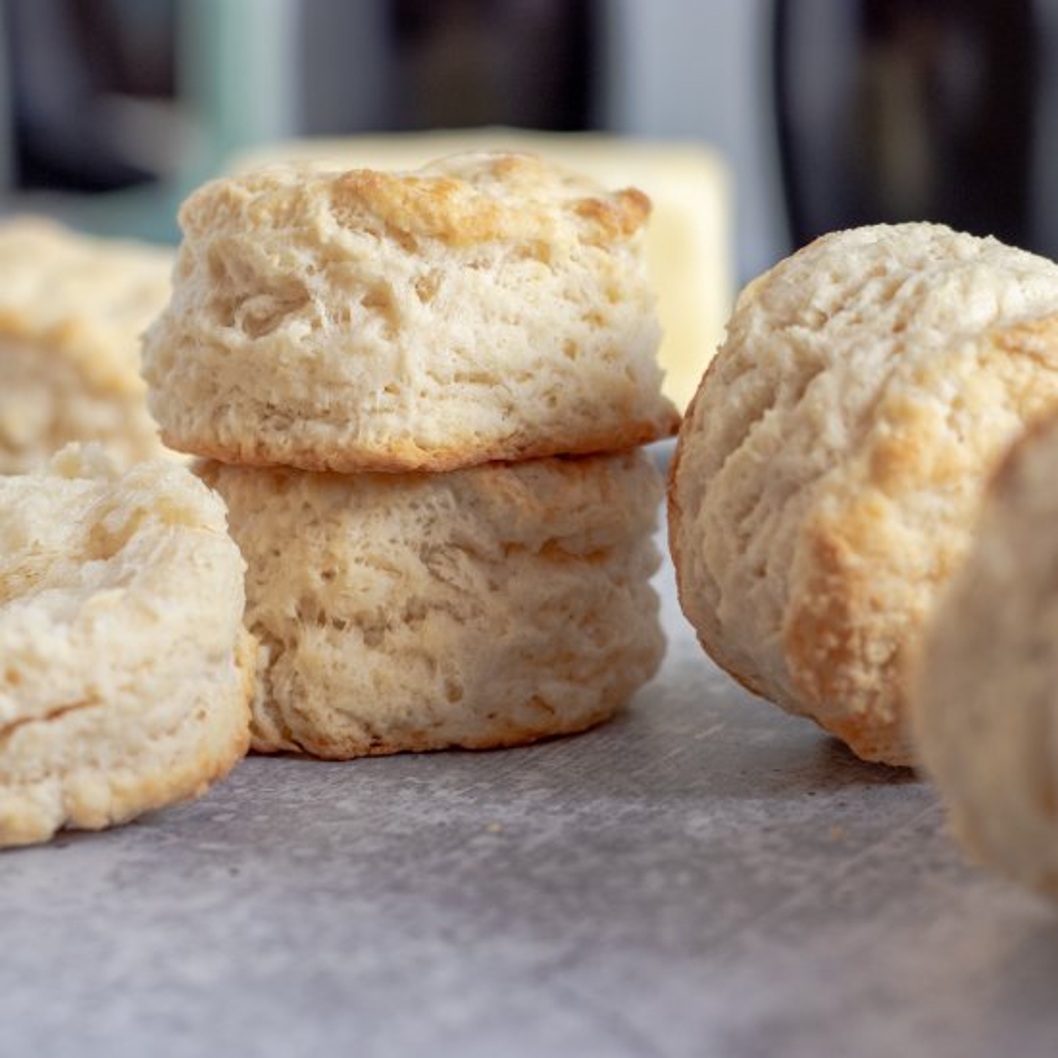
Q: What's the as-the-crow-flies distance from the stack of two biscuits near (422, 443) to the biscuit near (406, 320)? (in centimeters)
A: 1.5 cm
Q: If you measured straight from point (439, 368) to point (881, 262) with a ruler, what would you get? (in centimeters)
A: 5.4 cm
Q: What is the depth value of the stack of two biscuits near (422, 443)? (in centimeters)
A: 34.7 cm
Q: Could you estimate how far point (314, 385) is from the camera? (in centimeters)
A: 34.8 cm
